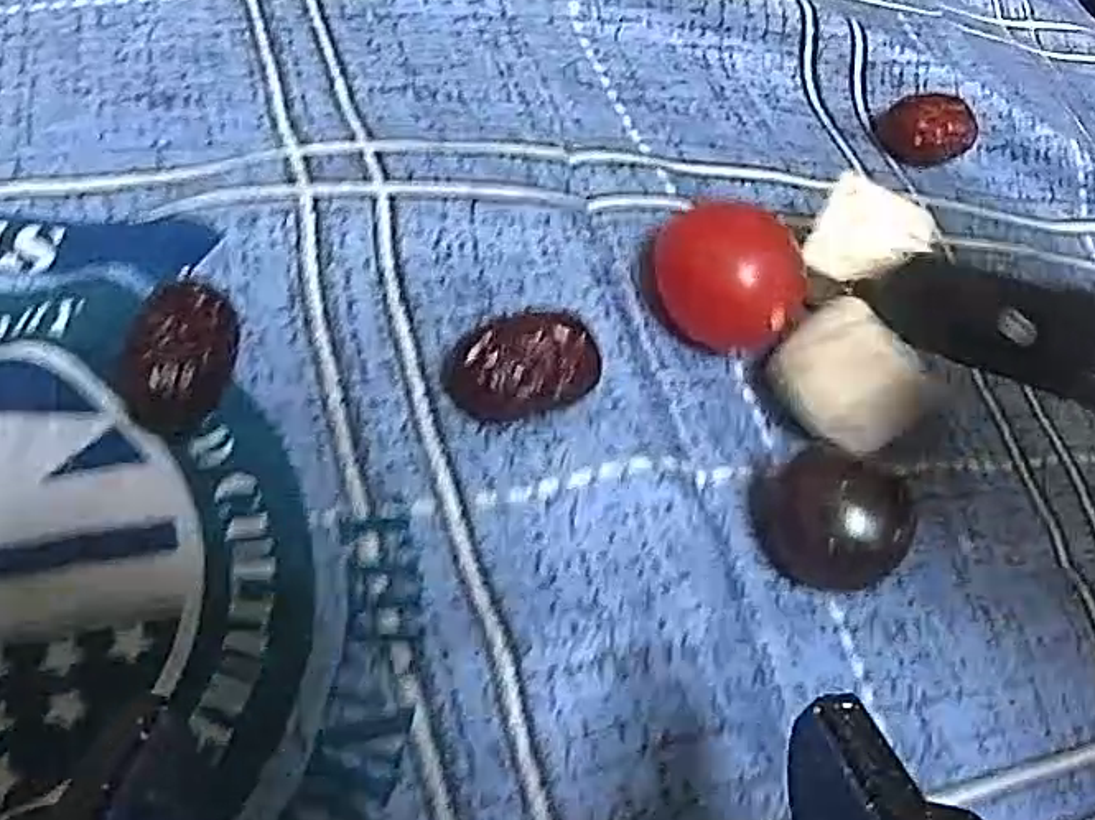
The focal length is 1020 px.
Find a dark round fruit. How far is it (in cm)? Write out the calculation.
Pixel: (834, 517)
Edge pixels: (806, 588), (849, 458)
Size in pixels = sqrt((849 - 806)^2 + (588 - 458)^2) = 137 px
Actual size ≈ 2.4 cm
Depth = focal length * actual size / size in pixels = 1020 * 2.4 / 137 = 17.9 cm
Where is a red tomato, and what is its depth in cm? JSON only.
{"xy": [725, 274], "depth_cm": 18.9}
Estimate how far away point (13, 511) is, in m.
0.15
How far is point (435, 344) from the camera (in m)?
0.19
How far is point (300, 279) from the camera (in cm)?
18.7
